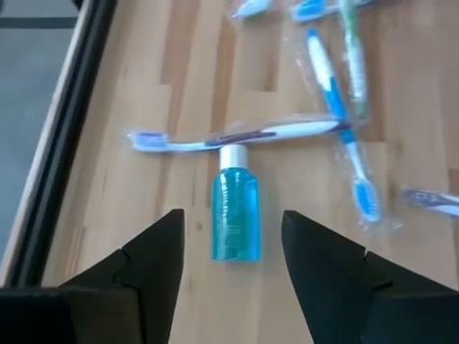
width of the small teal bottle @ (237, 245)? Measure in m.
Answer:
0.035 m
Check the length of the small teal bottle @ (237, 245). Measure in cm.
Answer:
9.1 cm
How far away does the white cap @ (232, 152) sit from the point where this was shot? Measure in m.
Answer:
0.253 m
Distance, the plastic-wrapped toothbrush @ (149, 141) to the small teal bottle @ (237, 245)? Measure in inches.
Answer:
4.7 in
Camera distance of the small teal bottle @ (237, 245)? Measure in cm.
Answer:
22.6 cm
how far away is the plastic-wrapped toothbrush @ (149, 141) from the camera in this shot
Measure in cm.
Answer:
27.4 cm
